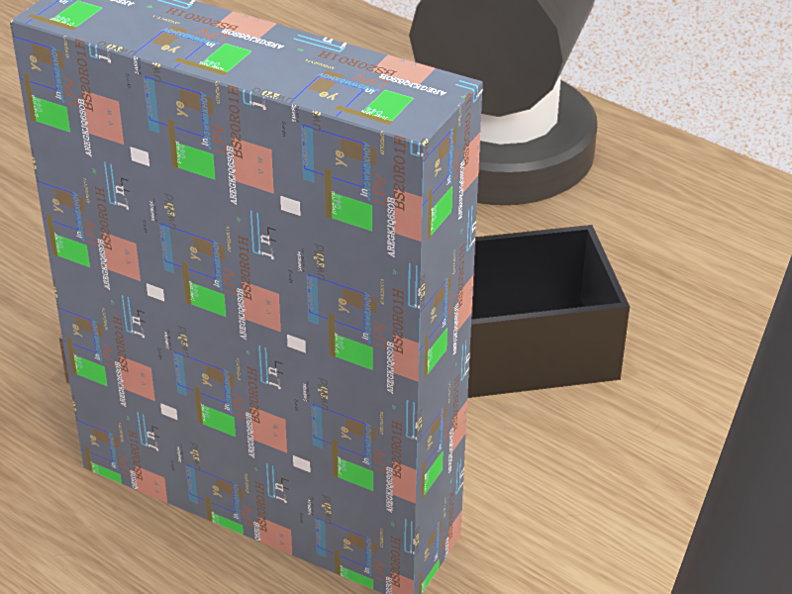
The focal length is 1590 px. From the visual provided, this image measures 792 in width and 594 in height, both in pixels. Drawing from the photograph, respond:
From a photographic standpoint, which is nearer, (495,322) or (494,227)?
(495,322)

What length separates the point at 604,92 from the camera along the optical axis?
101.64 inches

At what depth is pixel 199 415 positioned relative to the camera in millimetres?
830

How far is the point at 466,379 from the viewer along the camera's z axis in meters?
0.80

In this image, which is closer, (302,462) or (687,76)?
(302,462)

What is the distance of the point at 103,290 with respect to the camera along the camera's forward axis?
0.81 metres

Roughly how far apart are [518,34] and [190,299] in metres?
0.35

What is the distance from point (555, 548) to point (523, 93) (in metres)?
0.33

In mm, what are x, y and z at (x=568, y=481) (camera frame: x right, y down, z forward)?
(98, 105, 907)

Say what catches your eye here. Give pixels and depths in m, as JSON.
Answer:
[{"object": "bin", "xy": [546, 336], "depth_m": 0.940}]

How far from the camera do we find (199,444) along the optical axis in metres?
0.84

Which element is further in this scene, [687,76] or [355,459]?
[687,76]

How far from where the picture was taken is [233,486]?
0.85 meters

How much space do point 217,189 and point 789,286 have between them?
13.73 inches

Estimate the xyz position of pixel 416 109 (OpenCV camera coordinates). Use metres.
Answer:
(0.009, -0.079, 0.672)

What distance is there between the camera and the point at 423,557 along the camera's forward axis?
2.706 ft

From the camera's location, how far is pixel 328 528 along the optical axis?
2.731ft

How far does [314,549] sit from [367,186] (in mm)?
251
